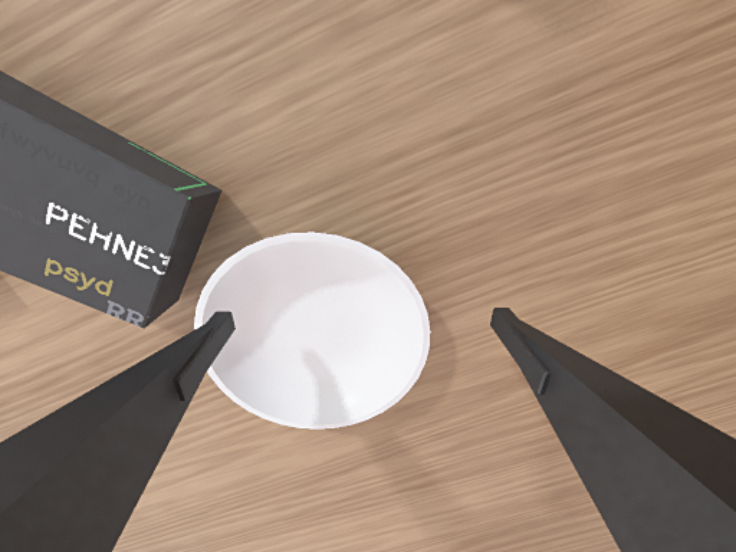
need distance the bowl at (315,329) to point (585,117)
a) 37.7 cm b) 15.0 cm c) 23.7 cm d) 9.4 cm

b) 15.0 cm

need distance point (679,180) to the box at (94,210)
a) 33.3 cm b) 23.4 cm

b) 23.4 cm

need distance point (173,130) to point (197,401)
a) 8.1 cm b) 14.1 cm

b) 14.1 cm

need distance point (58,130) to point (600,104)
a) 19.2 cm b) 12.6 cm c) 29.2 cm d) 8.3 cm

a) 19.2 cm

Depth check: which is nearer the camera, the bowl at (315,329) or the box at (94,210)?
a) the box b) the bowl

a) the box

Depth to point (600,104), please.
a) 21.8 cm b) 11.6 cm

b) 11.6 cm

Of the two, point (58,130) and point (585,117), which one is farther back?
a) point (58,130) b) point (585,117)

b) point (585,117)

